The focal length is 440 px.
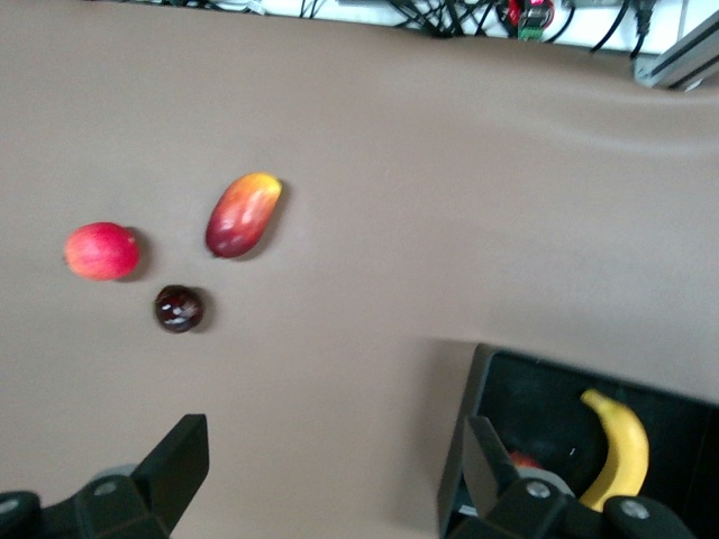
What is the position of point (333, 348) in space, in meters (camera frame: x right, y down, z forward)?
(-0.039, 0.097, 0.569)

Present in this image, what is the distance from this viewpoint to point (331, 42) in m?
0.57

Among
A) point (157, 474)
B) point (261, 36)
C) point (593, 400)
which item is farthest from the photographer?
point (261, 36)

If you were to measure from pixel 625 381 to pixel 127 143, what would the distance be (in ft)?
2.29

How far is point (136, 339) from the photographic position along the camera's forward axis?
1.921 ft

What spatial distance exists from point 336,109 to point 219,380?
0.39 metres

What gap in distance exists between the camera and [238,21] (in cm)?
57.4

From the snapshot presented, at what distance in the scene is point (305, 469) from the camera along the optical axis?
0.57 metres

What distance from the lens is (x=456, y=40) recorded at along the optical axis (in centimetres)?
55.8

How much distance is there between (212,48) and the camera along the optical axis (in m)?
0.58

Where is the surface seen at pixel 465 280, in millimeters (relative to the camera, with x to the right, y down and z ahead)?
(132, 8, 559)

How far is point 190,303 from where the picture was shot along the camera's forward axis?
0.54 m

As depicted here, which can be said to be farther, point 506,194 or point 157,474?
point 506,194

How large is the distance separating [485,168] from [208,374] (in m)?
0.45

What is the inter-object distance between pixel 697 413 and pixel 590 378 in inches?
5.46

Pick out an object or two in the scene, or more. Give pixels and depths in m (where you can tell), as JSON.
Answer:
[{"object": "apple", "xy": [522, 460]}, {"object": "banana", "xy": [624, 450], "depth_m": 0.515}, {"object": "box wall", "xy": [482, 387]}]

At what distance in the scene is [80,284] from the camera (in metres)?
0.59

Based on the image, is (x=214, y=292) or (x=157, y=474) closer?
(x=157, y=474)
